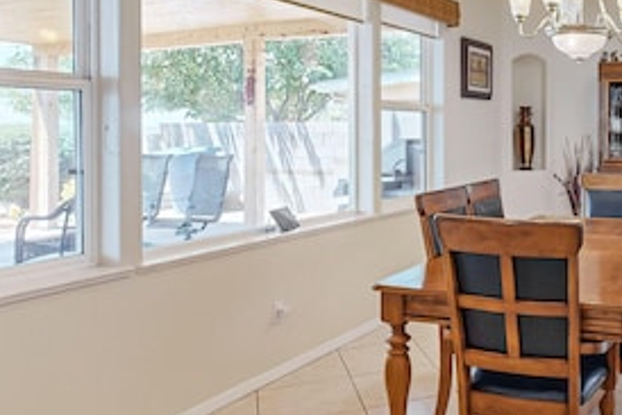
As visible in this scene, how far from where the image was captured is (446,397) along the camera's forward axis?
9.79 feet

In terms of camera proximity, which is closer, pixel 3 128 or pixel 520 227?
pixel 520 227

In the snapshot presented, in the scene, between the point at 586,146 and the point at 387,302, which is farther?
the point at 586,146

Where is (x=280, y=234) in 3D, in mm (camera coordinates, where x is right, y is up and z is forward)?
(-140, -127, 3715)

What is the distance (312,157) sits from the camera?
13.5ft

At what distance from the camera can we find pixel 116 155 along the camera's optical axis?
2.81m

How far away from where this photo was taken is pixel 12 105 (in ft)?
8.49

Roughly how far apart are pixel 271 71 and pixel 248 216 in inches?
30.1

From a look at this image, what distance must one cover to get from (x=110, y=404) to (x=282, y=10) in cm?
205

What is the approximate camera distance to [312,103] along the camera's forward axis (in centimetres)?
410

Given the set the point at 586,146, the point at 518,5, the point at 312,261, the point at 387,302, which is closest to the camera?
the point at 387,302

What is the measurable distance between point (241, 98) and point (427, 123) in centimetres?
198

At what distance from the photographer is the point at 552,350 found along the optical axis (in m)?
2.10

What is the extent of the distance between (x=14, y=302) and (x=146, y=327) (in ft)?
1.95

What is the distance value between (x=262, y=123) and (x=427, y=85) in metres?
1.86

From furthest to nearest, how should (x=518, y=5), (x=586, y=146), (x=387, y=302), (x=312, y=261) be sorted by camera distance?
(x=586, y=146) > (x=312, y=261) > (x=518, y=5) > (x=387, y=302)

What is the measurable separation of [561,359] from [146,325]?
5.33ft

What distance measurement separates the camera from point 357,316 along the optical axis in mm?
4358

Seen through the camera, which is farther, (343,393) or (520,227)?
(343,393)

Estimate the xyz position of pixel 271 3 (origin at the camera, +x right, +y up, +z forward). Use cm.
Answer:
(-20, 105, 365)

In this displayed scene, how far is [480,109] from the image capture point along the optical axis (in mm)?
5832

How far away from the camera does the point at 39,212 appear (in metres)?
2.72

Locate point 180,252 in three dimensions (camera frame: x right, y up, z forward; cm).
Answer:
(-54, -18, 324)
